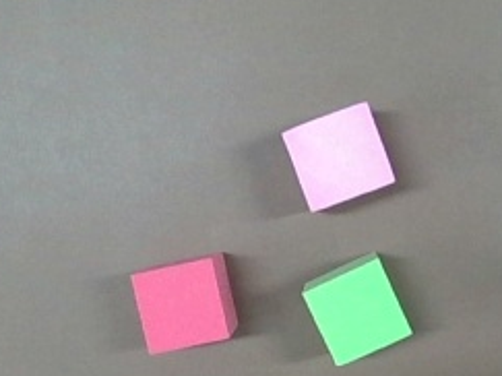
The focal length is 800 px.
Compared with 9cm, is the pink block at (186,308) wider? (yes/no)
no

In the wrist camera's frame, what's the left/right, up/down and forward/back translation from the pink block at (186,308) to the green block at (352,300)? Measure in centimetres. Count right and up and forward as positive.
(+11.9, +0.6, -0.4)

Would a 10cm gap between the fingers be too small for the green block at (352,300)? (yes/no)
no

